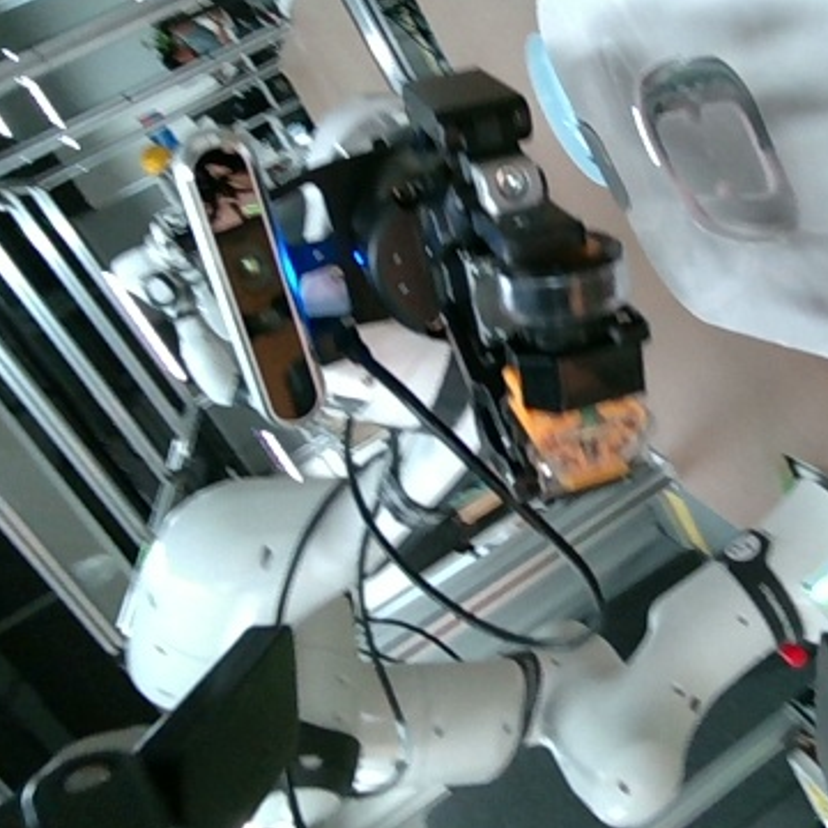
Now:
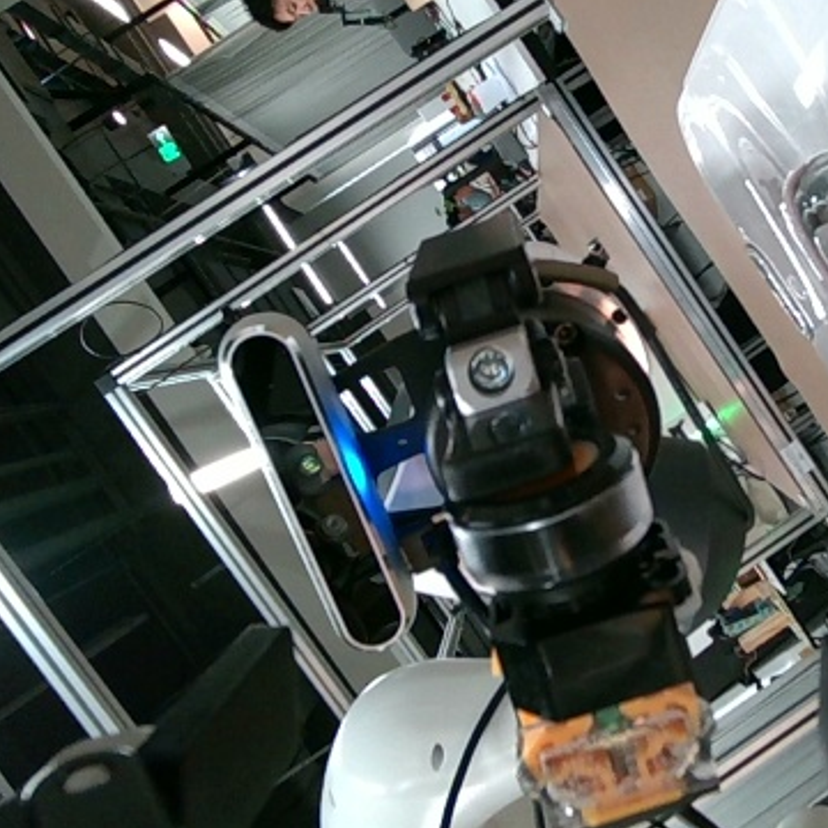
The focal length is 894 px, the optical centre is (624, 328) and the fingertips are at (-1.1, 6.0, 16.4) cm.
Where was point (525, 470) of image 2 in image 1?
[560, 247]
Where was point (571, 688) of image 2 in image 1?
[572, 391]
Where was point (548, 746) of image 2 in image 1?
[551, 432]
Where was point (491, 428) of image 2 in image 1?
[514, 222]
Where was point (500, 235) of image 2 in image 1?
[503, 83]
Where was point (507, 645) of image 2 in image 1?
[527, 367]
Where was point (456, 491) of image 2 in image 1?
[513, 257]
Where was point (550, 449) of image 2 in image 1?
[576, 236]
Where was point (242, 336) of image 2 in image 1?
[201, 147]
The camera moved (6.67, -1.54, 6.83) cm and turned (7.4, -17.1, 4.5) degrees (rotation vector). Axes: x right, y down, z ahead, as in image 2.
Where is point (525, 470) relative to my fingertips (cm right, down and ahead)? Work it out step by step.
In image 1: (560, 247)
Lens distortion: small
Corrected for the turn = (560, 247) rotated by (-7.4, 17.1, -4.5) degrees = (829, 358)
Disparity in x = 829 - 525 = 304 px
Pixels from centre = 829 - 624 = 205 px
Depth = (focal length · move right - pixels from centre · move ahead) / disparity = (894 · 6.67 - 205 · 6.83) / 304 = (5962.98 - 1400.15) / 304 = 4562.83 / 304 = 15.0 cm
Right of the camera = (x - centre x) · depth / focal length = (525 - 624) · 15.0 / 894 = -1.7 cm
Down from the camera = (y - centre y) · depth / focal length = (470 - 328) · 15.0 / 894 = 2.4 cm
From the fingertips = (right, down, depth) - fingertips = (-1.7, 2.4, 15.0) - (-1.1, 6.0, 16.4) = (-0.6, -3.6, -1.4) cm
Would the fingertips close on that exact spot? no
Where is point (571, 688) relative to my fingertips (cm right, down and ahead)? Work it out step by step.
In image 1: (572, 391)
Lens distortion: small
Corrected for the turn = (572, 391) rotated by (-7.4, 17.1, -4.5) degrees = (855, 506)
Disparity in x = 855 - 571 = 284 px
Pixels from centre = 855 - 624 = 231 px
Depth = (focal length · move right - pixels from centre · move ahead) / disparity = (894 · 6.67 - 231 · 6.83) / 284 = (5962.98 - 1577.73) / 284 = 4385.25 / 284 = 15.4 cm
Right of the camera = (x - centre x) · depth / focal length = (571 - 624) · 15.4 / 894 = -0.9 cm
Down from the camera = (y - centre y) · depth / focal length = (688 - 328) · 15.4 / 894 = 6.2 cm
From the fingertips = (right, down, depth) - fingertips = (-0.9, 6.2, 15.4) - (-1.1, 6.0, 16.4) = (0.2, 0.2, -1.0) cm
Would the fingertips close on that exact spot? yes
